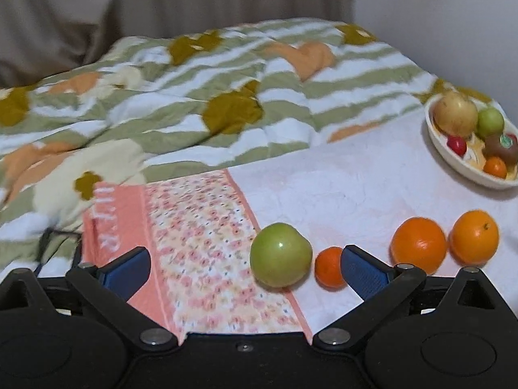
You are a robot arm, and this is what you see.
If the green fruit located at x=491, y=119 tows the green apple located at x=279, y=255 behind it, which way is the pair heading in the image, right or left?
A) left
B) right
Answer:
B
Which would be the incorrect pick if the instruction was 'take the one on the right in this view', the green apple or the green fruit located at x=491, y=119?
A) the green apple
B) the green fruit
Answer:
A
